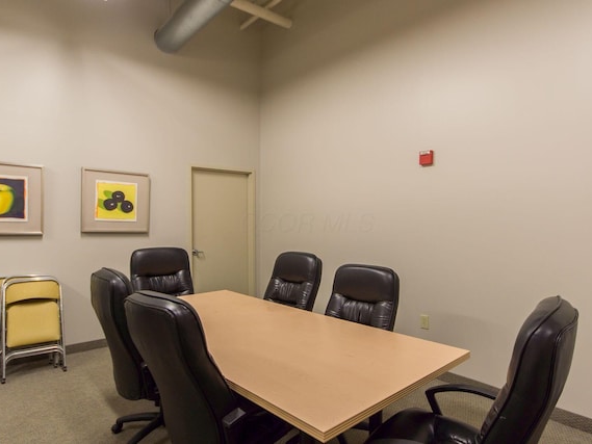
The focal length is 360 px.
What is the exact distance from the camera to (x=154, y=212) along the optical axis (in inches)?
165

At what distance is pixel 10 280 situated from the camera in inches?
129

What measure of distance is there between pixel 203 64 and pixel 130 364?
12.4ft

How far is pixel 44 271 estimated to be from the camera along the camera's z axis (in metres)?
3.55

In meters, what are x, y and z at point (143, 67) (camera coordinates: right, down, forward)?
(-1.72, -1.75, 4.10)

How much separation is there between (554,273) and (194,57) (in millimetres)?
4358

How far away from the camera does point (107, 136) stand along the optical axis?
3883 mm

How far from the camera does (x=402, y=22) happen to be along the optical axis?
3309 mm

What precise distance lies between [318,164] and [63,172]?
8.66 ft

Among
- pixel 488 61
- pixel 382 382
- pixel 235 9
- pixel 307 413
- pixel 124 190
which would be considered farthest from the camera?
pixel 235 9

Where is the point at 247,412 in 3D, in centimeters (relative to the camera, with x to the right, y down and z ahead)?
(-18, 69, 130)

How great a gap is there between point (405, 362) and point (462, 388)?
25cm

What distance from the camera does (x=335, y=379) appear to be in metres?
1.42

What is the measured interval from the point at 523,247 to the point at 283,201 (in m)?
2.85

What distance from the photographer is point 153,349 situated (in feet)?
4.08

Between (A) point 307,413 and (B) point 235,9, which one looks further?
(B) point 235,9

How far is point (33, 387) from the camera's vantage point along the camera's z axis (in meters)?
2.91

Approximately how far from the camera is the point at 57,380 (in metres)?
3.04

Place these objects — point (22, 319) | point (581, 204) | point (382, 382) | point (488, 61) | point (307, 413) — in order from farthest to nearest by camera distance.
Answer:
point (22, 319)
point (488, 61)
point (581, 204)
point (382, 382)
point (307, 413)

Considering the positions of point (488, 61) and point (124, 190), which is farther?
point (124, 190)

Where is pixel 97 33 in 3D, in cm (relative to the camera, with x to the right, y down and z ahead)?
(-207, -197, 382)

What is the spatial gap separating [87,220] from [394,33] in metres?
3.57

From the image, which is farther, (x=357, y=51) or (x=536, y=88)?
(x=357, y=51)
